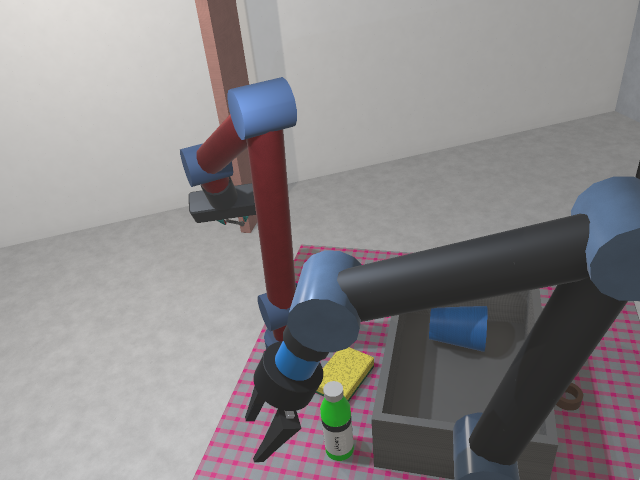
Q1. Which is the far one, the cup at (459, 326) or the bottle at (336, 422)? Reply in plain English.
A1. That would be the cup.

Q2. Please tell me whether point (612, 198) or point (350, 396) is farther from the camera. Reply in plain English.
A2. point (350, 396)

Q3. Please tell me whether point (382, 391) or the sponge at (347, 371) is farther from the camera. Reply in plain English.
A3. The sponge at (347, 371) is deeper.

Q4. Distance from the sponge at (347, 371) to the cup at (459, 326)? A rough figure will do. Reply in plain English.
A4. I get 22 cm.

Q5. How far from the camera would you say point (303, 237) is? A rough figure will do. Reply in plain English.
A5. Its depth is about 278 cm.

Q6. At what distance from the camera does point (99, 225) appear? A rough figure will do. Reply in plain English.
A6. Close to 304 cm.

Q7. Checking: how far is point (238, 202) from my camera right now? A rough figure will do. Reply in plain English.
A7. Estimated at 117 cm.

